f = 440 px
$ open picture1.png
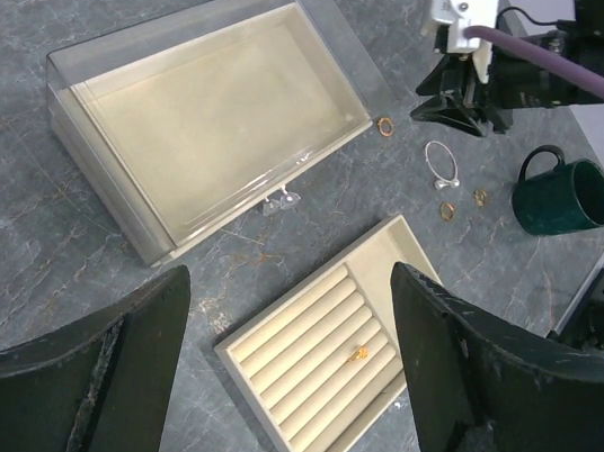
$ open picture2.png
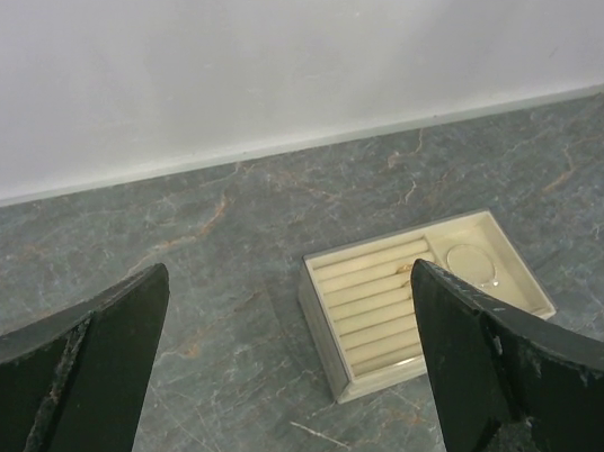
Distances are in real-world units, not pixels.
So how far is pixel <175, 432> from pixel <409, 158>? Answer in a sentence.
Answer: My estimate is 49.7 cm.
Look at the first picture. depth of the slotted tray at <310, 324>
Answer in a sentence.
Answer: It's roughly 39.5 cm from the lens.
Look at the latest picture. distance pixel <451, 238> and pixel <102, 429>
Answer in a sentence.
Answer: The distance is about 47.8 cm.
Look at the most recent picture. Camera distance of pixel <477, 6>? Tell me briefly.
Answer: Approximately 60.3 cm.
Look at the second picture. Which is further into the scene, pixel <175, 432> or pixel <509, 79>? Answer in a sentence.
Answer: Pixel <509, 79> is farther.
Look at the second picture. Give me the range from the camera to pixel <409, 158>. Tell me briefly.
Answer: Looks like 69.0 cm.
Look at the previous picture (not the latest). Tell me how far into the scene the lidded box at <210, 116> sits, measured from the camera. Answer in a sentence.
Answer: The camera is 35.8 cm from the lidded box at <210, 116>.
